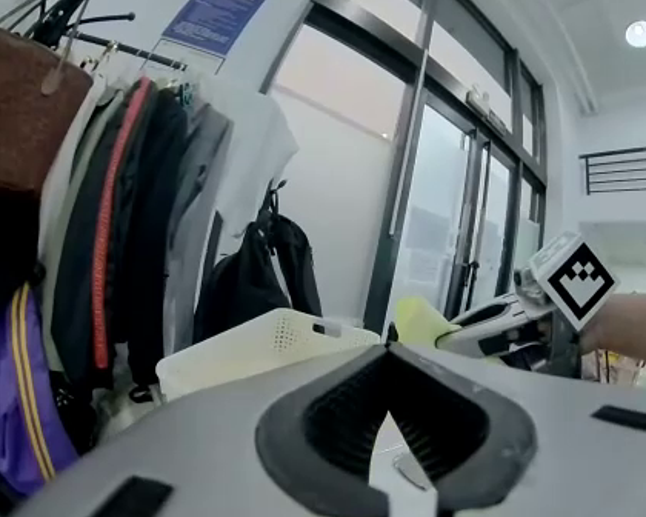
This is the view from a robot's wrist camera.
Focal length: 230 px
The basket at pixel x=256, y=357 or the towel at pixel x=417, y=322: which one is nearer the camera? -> It looks like the towel is nearer.
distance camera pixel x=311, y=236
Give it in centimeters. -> Depth: 128.8 cm.
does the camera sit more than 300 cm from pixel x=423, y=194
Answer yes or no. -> No
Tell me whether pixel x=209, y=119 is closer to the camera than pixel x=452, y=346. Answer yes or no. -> No
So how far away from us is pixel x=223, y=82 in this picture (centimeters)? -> It's 62.8 cm away.
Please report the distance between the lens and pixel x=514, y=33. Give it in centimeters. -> Around 157.5 cm.
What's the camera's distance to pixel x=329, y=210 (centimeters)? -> I'd estimate 130.2 cm.
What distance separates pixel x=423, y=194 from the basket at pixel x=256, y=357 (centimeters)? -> roughly 147.8 cm
